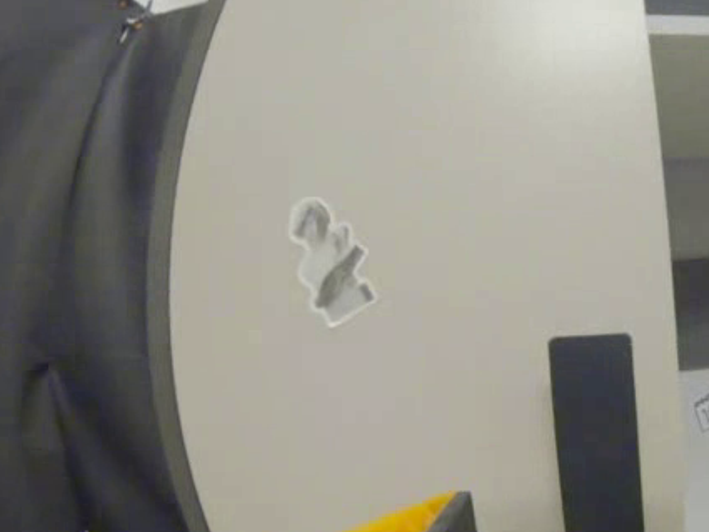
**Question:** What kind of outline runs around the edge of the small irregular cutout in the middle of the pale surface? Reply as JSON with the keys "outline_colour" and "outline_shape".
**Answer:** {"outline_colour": "white", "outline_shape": "irregular"}

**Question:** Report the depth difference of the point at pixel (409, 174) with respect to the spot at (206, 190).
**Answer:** approximately -4.8 cm

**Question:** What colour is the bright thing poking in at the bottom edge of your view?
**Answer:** Yellow-orange.

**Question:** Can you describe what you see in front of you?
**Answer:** I see a broad, pale surface with a curved left edge and a small grey-and-white cutout, like a sticker, near its middle. Dark, creased material fills the left side, and a dark rectangular piece sits at the lower right. Something bright yellow-orange pokes in at the bottom edge.

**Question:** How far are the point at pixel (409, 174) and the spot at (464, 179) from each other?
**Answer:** approximately 2.7 cm

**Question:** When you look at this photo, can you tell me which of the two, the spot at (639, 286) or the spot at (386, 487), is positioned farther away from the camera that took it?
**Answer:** the spot at (386, 487)

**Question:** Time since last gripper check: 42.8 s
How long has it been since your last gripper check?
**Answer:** It has been 42.8 seconds since my last gripper check.

